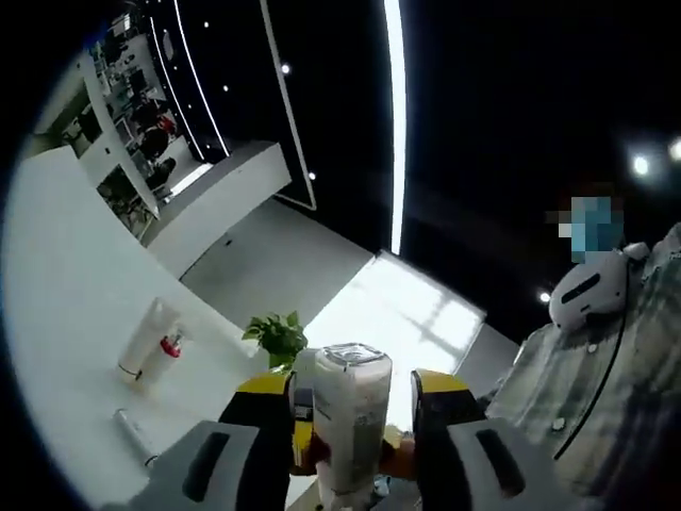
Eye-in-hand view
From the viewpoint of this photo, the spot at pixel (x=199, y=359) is fifty-five centimetres away.
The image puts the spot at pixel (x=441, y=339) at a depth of two hundred forty-nine centimetres.
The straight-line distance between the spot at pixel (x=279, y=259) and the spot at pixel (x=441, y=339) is two hundred forty-six centimetres.
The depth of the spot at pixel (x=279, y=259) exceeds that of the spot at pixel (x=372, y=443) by three hundred ten centimetres.
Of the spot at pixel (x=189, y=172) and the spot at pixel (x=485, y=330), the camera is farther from the spot at pixel (x=189, y=172).
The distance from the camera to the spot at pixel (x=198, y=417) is thirty-one centimetres.
